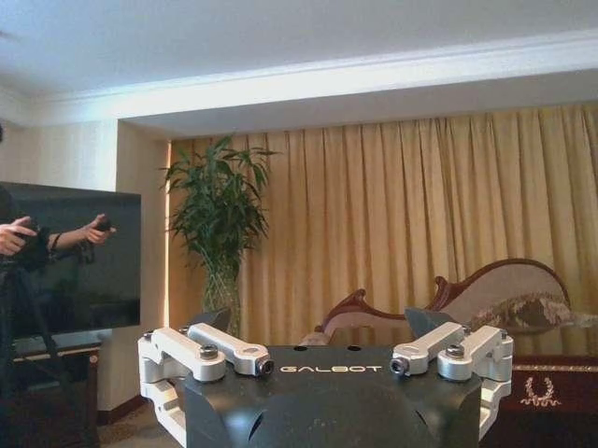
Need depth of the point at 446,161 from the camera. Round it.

3.2 metres

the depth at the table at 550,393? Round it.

1.0 metres

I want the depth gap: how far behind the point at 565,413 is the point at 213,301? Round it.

1.7 metres

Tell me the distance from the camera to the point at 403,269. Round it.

3.1 metres

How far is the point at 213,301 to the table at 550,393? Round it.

2.1 metres

